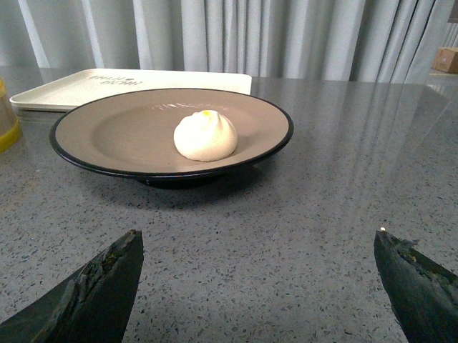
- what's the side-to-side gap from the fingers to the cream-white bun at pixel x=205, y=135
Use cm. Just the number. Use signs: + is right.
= -2.9
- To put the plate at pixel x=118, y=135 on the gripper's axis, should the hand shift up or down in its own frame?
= down
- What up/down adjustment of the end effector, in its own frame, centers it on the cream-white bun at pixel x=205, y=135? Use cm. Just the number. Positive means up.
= -2.4
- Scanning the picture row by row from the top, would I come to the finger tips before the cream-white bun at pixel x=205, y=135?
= no
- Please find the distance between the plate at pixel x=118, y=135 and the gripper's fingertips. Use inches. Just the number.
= 9.4
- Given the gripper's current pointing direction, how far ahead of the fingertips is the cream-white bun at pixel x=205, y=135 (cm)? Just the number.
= 15.5
